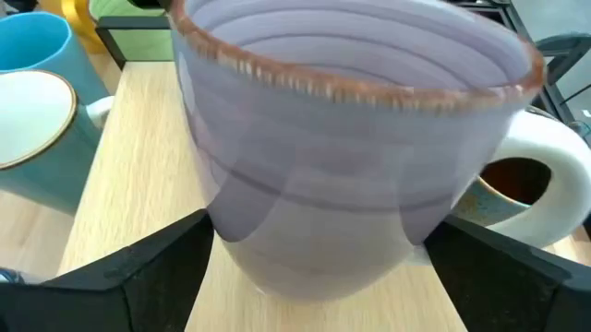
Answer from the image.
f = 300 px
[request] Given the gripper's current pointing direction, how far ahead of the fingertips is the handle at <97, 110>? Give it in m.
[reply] ~0.152 metres
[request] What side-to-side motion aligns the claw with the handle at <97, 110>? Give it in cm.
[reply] Left: 17.4 centimetres
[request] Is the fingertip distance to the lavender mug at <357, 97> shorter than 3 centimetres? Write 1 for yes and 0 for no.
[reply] 0
